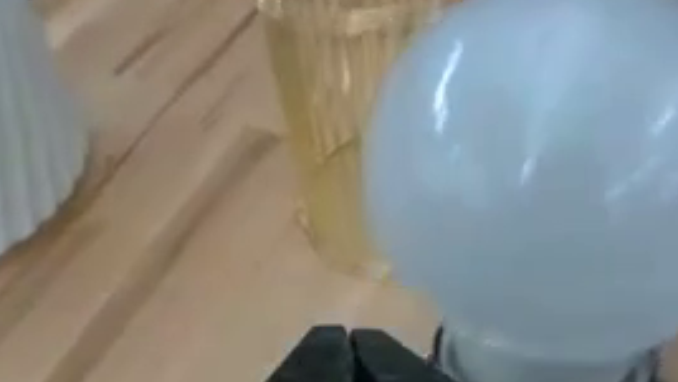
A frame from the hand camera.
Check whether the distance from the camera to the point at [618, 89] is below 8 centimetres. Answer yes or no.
no
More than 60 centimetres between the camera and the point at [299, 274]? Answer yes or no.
no
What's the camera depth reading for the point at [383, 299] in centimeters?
approx. 26.7 centimetres
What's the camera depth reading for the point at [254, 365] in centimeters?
approx. 25.3 centimetres
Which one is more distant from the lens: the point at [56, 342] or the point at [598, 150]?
the point at [56, 342]
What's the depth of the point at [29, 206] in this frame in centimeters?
approx. 29.0 centimetres
